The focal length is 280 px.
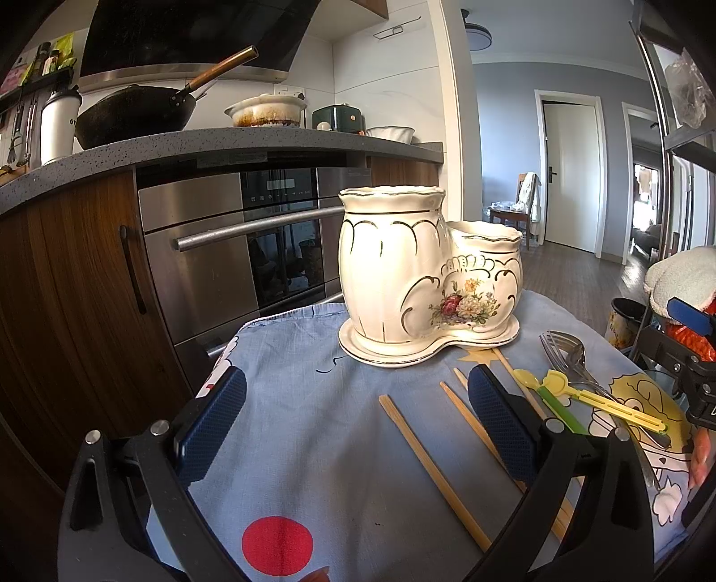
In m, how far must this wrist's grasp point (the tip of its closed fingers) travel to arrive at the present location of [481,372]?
0.06

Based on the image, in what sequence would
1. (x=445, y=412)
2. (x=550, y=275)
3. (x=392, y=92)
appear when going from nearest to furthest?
(x=445, y=412) < (x=392, y=92) < (x=550, y=275)

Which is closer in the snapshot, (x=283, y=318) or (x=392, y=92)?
(x=283, y=318)

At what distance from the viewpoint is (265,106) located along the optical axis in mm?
654

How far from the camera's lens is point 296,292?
642 mm

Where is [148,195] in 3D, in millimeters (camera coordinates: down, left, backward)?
(-165, 348, -346)

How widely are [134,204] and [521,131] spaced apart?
3923 mm

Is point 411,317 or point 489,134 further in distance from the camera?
point 489,134

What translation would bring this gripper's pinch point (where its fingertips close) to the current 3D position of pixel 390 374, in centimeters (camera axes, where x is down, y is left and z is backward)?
(3.5, -3.1, -10.1)

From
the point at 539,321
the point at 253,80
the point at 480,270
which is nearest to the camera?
the point at 480,270

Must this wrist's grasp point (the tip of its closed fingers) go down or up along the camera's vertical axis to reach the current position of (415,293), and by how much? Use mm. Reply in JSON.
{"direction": "up", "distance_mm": 34}

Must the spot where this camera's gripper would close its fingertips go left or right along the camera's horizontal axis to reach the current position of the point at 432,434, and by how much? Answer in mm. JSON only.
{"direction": "right", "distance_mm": 53}

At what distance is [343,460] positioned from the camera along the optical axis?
0.491 ft

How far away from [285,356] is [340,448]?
0.12 metres

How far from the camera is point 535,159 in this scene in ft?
8.71

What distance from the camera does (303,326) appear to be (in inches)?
11.88

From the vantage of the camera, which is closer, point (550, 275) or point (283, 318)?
point (283, 318)

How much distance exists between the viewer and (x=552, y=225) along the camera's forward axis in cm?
293.9

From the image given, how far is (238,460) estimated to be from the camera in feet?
0.47

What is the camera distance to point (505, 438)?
73 mm

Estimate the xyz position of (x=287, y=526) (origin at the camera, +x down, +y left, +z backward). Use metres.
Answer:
(0.123, 0.035, -0.103)

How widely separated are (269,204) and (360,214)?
0.41 meters

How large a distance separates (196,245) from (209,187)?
11.7 centimetres

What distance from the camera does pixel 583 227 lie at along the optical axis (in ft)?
8.56

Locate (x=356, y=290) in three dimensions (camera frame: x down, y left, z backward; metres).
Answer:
(-0.002, -0.001, -0.210)

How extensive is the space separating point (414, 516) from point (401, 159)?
921 millimetres

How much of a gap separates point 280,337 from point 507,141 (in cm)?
385.6
